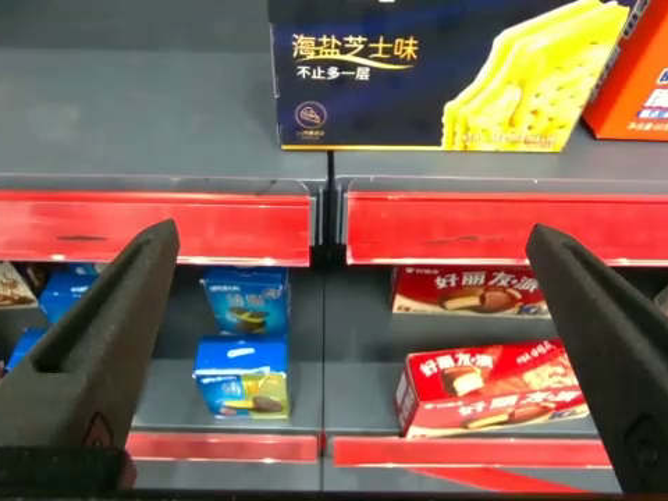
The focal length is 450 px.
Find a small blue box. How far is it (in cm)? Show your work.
Position in the image: (247, 291)
Endpoints: (209, 301), (288, 301)
Apparent size = 288 - 209 = 79 px
True size ≈ 9.9 cm
Distance from the camera = focal length · true size / apparent size = 450 · 9.9 / 79 = 56.4 cm
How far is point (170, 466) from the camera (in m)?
0.562
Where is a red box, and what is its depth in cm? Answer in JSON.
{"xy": [482, 388], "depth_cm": 47.0}
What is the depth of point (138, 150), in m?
0.256
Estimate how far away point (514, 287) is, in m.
0.600
